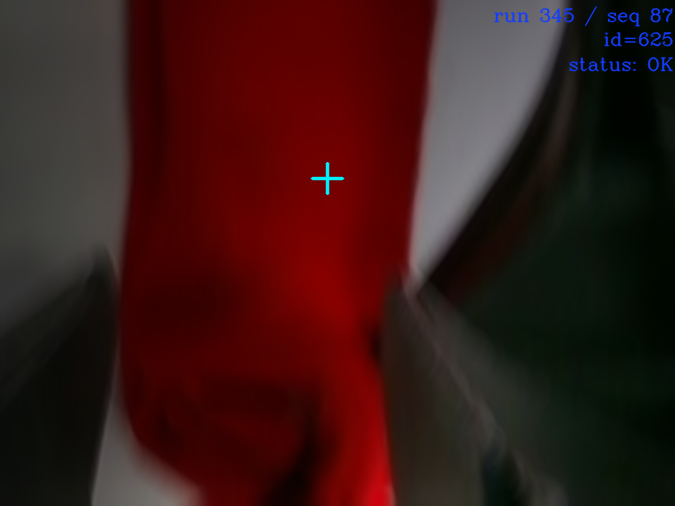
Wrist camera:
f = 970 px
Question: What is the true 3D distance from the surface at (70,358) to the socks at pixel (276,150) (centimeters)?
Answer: 8.8 cm

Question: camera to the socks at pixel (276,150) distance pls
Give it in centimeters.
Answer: 19.6 cm

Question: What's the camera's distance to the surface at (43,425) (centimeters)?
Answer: 10.7 cm

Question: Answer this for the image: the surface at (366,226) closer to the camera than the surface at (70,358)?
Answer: No

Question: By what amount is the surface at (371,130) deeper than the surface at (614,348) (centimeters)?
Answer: 4.0 cm

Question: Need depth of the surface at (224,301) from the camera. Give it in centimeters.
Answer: 19.5 cm

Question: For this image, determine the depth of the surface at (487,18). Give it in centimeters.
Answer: 24.5 cm

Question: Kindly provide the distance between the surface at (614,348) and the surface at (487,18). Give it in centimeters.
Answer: 10.5 cm

